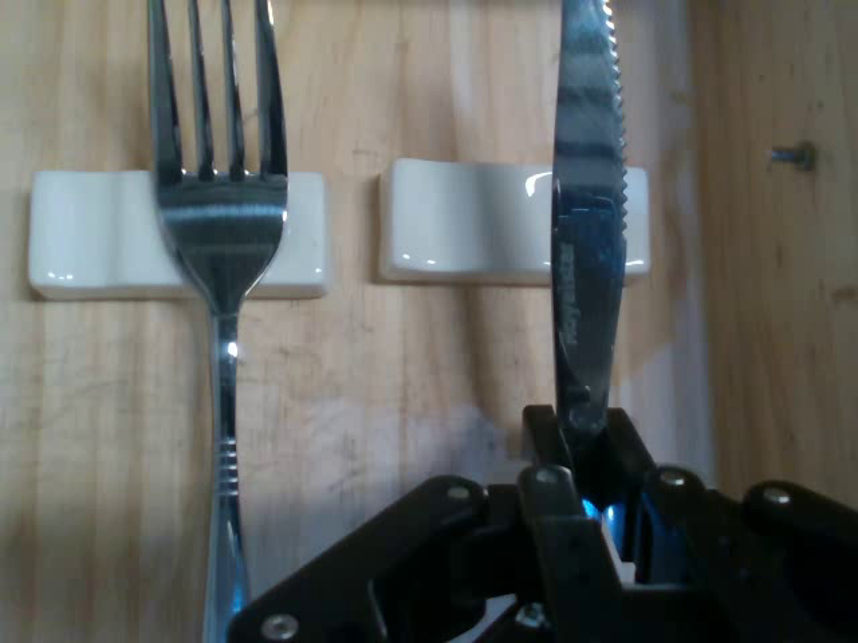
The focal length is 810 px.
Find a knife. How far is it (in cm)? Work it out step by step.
Position in the image: (590, 228)
Endpoints: (551, 231), (624, 231)
Apparent span = 624 - 551 = 73 px
Physical span ~ 1.5 cm
Distance from the camera = focal length * physical span / apparent span = 810 * 1.5 / 73 = 16.6 cm
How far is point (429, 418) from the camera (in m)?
0.231
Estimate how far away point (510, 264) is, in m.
0.226
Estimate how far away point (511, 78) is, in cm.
24.9
